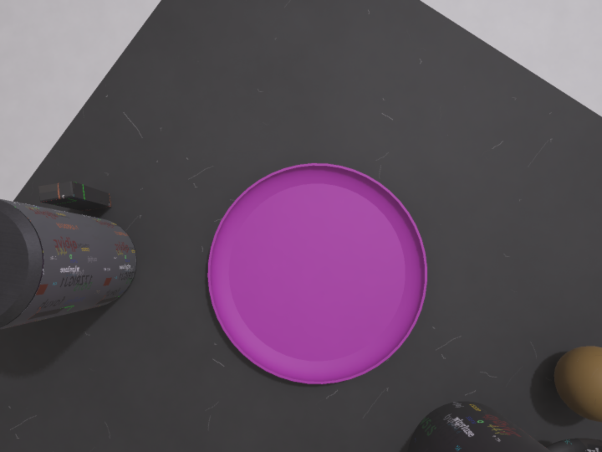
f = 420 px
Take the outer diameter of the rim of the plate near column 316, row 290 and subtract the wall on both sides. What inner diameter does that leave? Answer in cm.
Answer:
15.4 centimetres
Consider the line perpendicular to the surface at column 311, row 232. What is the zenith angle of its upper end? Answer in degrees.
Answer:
0°
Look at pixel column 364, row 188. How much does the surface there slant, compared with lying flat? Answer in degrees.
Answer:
27°
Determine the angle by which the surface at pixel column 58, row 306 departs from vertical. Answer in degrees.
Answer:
0°
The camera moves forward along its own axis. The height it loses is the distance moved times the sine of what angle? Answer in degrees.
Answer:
86°
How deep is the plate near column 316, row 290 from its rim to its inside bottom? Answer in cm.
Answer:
1.0 centimetres
